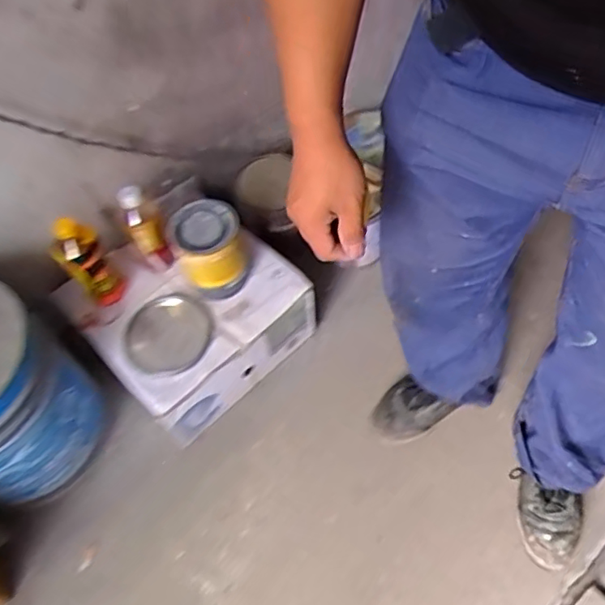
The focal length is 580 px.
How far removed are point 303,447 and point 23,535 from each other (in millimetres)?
515

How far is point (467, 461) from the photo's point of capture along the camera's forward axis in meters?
1.022

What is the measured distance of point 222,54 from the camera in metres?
1.068

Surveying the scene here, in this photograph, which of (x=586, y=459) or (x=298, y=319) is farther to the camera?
(x=298, y=319)

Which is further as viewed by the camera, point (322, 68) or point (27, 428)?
point (27, 428)

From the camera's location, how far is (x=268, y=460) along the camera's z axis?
3.491 feet

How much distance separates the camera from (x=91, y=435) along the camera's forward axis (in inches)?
39.52

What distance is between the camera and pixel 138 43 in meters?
0.886

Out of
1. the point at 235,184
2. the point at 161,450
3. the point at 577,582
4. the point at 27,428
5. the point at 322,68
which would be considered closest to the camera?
the point at 322,68

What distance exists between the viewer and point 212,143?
114.2 cm

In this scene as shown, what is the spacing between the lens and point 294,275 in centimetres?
103.7

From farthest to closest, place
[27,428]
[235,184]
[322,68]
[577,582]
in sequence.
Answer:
[235,184] → [577,582] → [27,428] → [322,68]

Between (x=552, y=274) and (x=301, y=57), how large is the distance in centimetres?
81.4

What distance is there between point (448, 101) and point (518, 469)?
2.268 ft

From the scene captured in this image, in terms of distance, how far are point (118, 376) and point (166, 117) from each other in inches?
18.76

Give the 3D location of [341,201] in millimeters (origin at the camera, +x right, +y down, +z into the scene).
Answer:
(34, -88, 503)

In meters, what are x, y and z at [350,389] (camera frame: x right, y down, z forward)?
(0.093, 0.168, 1.113)

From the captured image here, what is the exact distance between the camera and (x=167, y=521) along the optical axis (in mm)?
1003

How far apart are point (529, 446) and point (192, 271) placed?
1.985 feet

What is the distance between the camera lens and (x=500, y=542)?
0.941m

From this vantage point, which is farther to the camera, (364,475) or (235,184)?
(235,184)

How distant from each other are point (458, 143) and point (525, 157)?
6.0 cm

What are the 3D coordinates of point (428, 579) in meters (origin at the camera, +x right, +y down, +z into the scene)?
(0.203, 0.445, 0.928)
